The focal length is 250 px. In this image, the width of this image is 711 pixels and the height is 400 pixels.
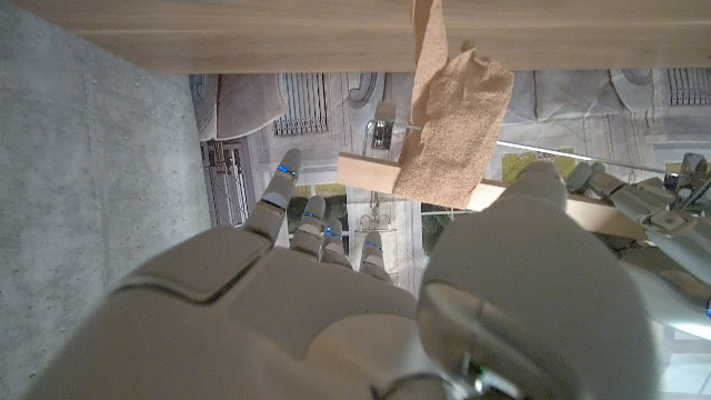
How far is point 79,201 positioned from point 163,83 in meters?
0.323

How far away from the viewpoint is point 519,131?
595 mm

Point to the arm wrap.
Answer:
(453, 128)

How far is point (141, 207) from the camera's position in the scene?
564mm

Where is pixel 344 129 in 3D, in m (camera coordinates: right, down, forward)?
(-0.037, -0.182, 0.615)

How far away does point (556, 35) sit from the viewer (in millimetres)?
457

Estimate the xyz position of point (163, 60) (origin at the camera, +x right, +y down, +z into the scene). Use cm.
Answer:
(-41.2, -28.8, 52.0)

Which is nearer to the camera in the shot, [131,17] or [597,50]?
[131,17]

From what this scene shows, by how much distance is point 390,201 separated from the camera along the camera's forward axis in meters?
0.618

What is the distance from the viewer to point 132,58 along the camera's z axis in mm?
504

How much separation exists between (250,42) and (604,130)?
0.821m

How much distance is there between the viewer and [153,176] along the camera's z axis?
1.958 feet

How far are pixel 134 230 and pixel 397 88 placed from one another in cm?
66.7

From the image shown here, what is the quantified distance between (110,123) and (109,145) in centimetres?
4.0

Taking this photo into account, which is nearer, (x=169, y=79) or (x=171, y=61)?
(x=171, y=61)

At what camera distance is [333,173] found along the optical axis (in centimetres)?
63.3

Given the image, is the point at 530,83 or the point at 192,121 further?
the point at 192,121

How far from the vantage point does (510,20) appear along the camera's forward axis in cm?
41.0
